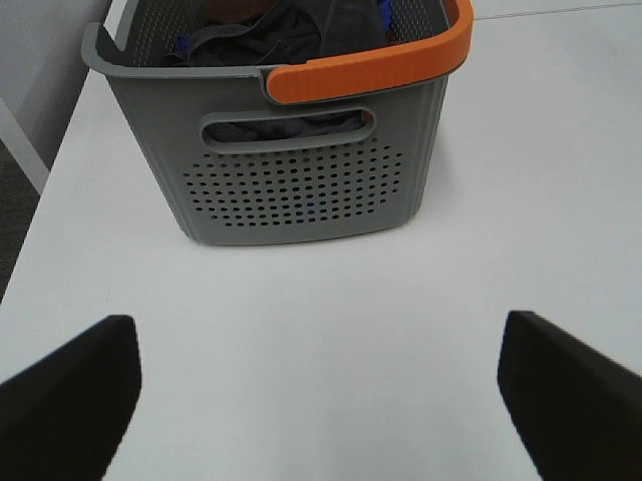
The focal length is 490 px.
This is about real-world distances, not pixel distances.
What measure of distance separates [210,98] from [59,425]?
0.256 meters

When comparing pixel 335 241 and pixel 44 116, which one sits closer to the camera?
pixel 335 241

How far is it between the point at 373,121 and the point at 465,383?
199 millimetres

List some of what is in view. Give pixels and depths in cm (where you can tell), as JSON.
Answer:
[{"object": "towel", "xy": [302, 34], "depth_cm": 56.9}, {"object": "orange-brown cloth", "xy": [232, 9]}]

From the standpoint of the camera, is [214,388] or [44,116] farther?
[44,116]

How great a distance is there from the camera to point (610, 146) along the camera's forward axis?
1.677ft

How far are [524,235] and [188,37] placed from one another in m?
0.428

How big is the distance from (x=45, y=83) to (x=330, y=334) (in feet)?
1.502

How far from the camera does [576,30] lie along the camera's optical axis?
25.85 inches

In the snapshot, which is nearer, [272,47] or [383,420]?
[383,420]

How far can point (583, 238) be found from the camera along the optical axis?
43.8 cm

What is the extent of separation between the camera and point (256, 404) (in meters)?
0.358

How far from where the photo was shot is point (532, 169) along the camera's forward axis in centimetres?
49.6

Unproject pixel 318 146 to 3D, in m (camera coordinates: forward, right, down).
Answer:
(0.349, 0.000, -0.051)

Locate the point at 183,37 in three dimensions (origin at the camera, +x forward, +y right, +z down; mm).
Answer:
(563, -154, -205)

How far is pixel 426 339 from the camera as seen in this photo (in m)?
0.384

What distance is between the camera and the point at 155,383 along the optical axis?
37.2cm

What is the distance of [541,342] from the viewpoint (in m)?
0.102
